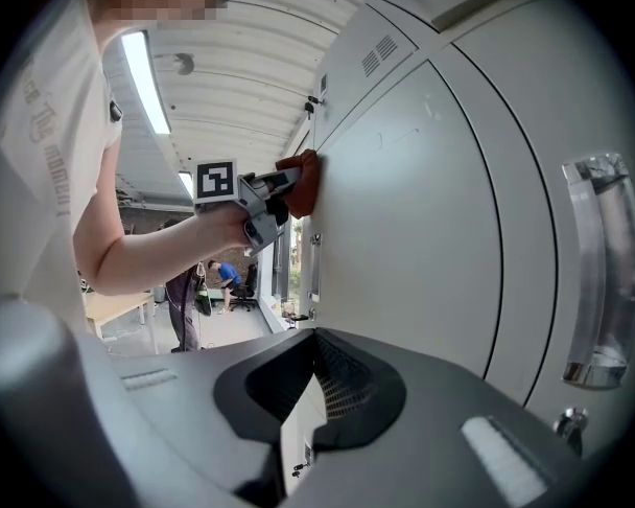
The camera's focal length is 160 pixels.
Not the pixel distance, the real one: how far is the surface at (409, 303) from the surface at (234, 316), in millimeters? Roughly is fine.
3952

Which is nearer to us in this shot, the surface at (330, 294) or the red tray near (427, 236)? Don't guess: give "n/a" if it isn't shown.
n/a

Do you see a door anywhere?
Yes.

